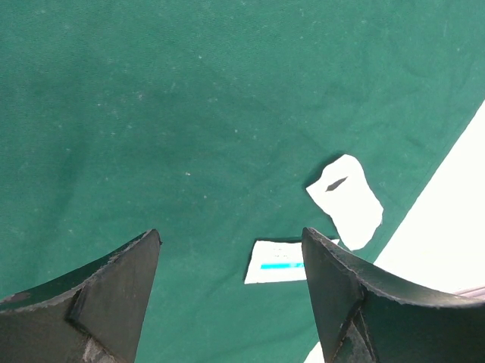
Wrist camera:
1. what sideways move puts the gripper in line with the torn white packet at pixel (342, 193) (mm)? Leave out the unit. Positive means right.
96
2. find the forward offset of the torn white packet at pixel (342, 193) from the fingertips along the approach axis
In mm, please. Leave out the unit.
91
